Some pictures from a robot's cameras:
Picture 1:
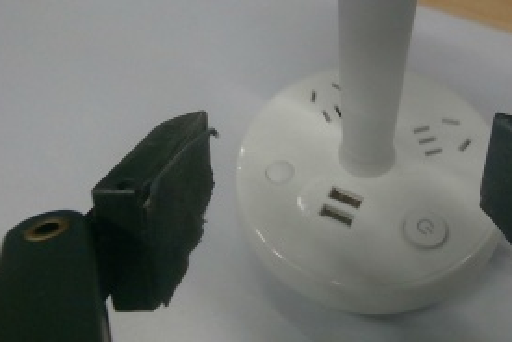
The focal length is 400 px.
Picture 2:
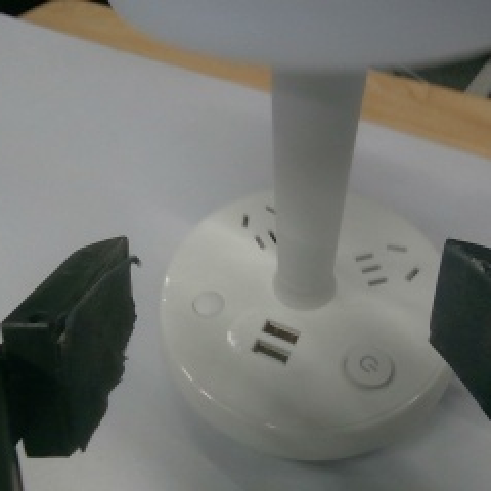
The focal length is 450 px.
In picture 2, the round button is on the right.
